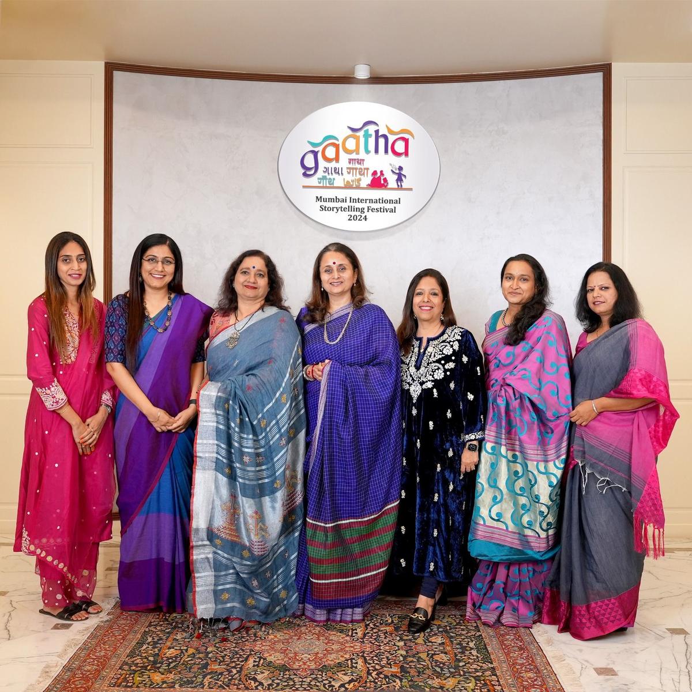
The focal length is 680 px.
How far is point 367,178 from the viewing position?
4223mm

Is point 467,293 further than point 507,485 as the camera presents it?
Yes

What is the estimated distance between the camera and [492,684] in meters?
2.30

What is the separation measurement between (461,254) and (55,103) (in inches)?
104

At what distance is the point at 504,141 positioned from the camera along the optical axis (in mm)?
4199

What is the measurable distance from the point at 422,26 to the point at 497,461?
91.4 inches

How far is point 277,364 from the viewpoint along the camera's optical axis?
2.84m

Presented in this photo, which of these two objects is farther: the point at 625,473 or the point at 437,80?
the point at 437,80

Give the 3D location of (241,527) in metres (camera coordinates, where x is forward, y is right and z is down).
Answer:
(2.73, -0.42, 0.74)

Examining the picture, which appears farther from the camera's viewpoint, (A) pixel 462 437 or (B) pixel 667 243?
(B) pixel 667 243

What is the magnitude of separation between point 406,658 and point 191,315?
166cm

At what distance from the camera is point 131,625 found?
2756 millimetres

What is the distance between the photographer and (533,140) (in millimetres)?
4188

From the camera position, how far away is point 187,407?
2.98 meters

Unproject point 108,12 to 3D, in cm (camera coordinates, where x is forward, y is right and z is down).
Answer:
(347, -122, -171)

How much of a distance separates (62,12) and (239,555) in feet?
9.36

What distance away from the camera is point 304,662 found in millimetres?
2445

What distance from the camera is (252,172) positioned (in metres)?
4.20

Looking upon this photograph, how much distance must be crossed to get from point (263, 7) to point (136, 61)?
107 cm

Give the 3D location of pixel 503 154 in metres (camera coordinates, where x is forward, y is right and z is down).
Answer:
(4.20, 0.98, -1.19)

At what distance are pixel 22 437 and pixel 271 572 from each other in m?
2.16
